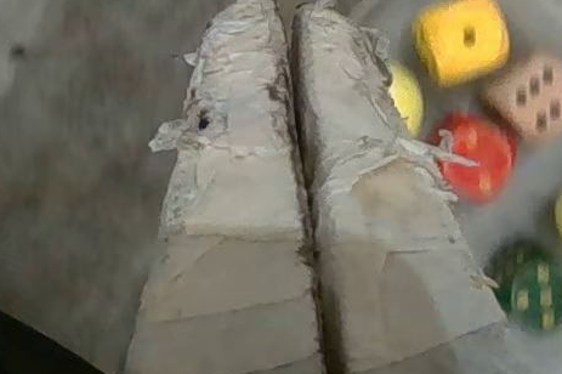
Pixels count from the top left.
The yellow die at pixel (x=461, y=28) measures 57mm across.
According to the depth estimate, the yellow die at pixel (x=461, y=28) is 502mm from the camera.
